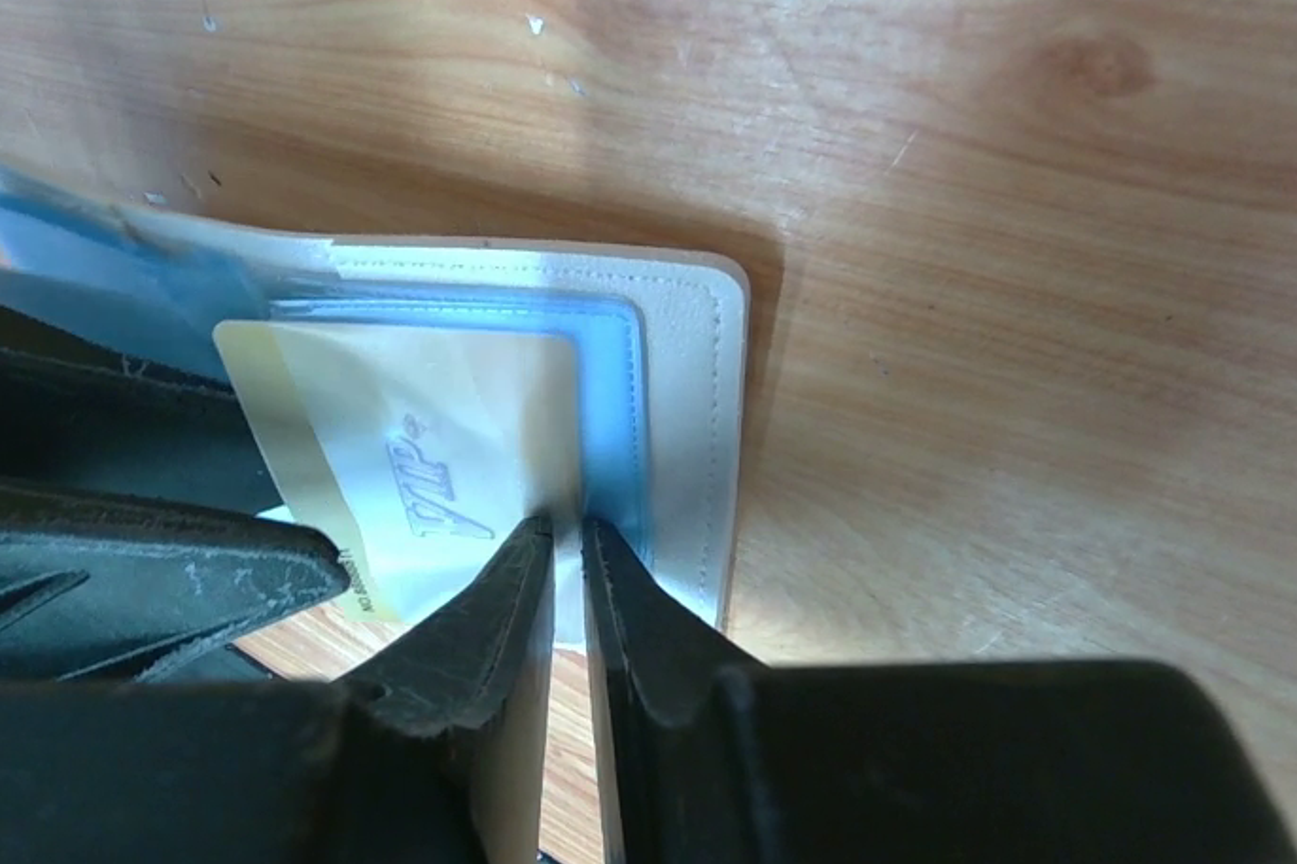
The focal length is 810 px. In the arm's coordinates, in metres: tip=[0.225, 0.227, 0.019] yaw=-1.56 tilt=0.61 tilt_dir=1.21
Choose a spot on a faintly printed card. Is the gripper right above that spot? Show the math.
Faintly printed card: at (416, 422)
Going straight down, the gripper lands at: (573, 505)
Error right in the picture ≈ -0.024 m
Error up in the picture ≈ 0.019 m
Picture right, in the arm's axes = (cos(yaw), sin(yaw)) = (cos(-1.56), sin(-1.56)) = (0.011, -1.000)
Picture up, in the arm's axes = (-sin(yaw), cos(yaw)) = (1.000, 0.011)
Move = error right * picture right + error up * picture up = -0.024 * (0.011, -1.000) + 0.019 * (1.000, 0.011) = (0.019, 0.024) m
New position = tip + move = (0.225, 0.227) + (0.019, 0.024) = (0.244, 0.251) m
Distance to move = sqrt(0.019^2 + 0.024^2) = 0.031 m
Lined up (within 0.02 m)? 0.031 >= 0.02, so no
